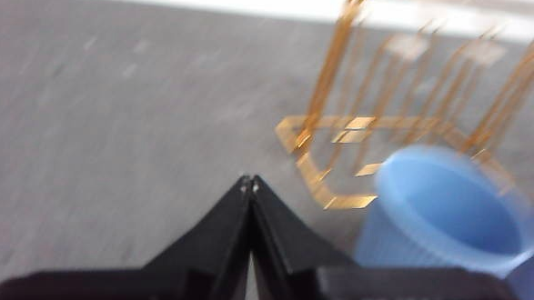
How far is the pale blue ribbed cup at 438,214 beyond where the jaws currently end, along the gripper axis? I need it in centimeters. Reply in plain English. The remaining forward travel before the fingers are even with the pale blue ribbed cup at 438,214 is 12 cm.
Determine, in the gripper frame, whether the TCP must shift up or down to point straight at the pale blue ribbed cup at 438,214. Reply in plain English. In the end effector's frame, pointing straight at the pale blue ribbed cup at 438,214 requires the gripper to move down.
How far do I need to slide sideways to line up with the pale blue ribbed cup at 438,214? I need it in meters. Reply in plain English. Relative to the jaws, the side-to-side position of the pale blue ribbed cup at 438,214 is 0.12 m right.
